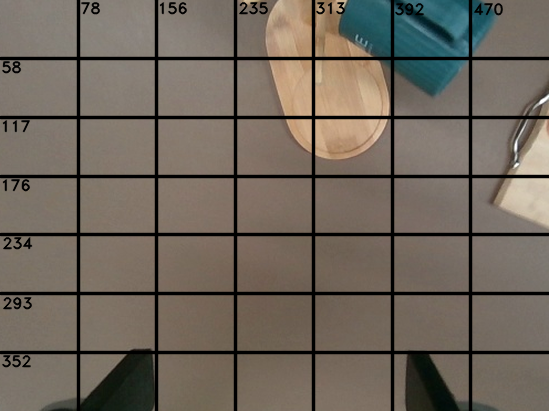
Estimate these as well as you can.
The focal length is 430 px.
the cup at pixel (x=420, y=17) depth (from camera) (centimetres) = 32
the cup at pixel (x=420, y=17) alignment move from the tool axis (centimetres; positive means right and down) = [+9, -20]
